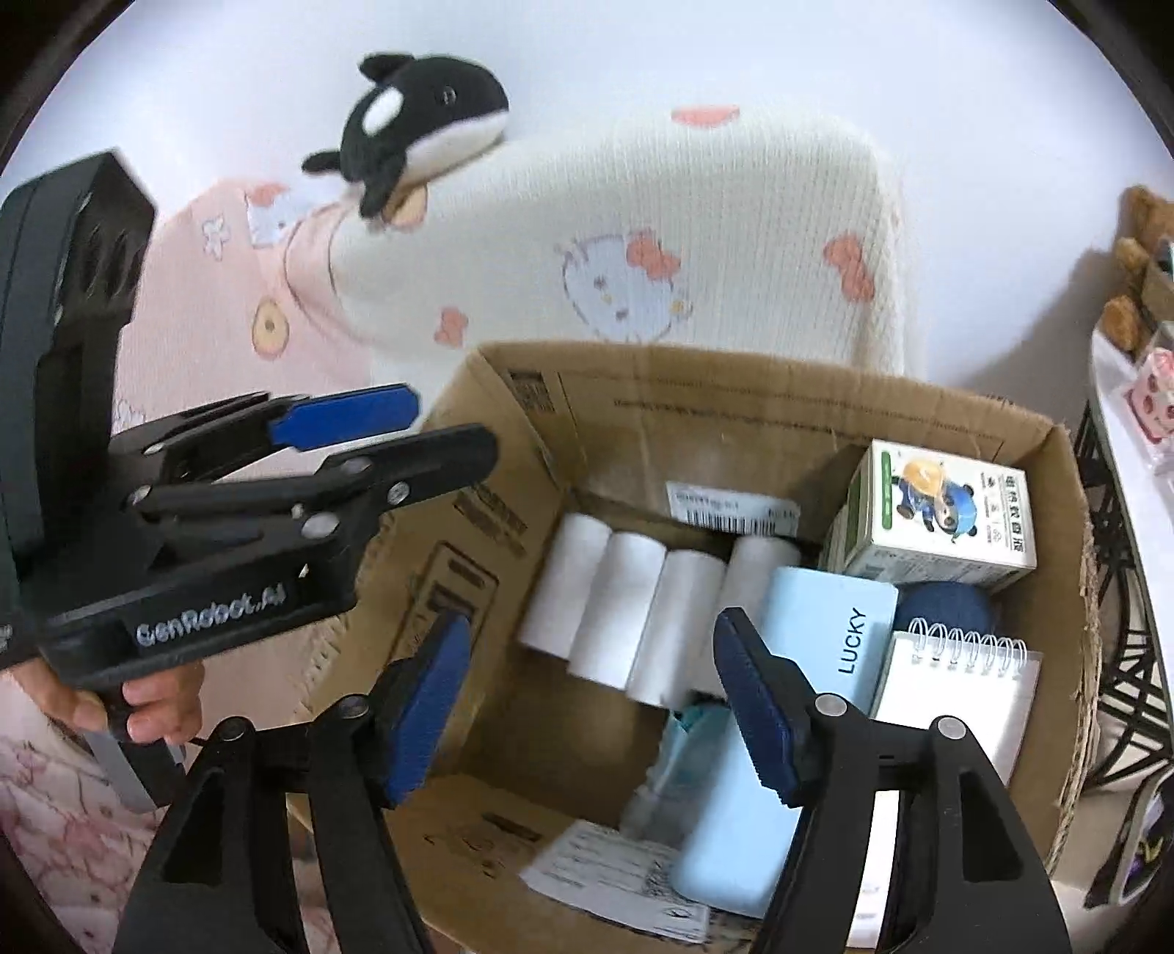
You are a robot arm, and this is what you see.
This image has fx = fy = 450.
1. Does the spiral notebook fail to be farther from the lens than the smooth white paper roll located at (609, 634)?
yes
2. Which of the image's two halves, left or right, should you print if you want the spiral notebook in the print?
right
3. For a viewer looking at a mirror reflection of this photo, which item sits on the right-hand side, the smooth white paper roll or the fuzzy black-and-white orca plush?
the fuzzy black-and-white orca plush
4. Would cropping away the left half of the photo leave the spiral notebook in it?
yes
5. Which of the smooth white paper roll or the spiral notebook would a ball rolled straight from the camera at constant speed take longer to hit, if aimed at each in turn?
the smooth white paper roll
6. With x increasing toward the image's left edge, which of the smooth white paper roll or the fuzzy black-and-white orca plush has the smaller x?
the smooth white paper roll
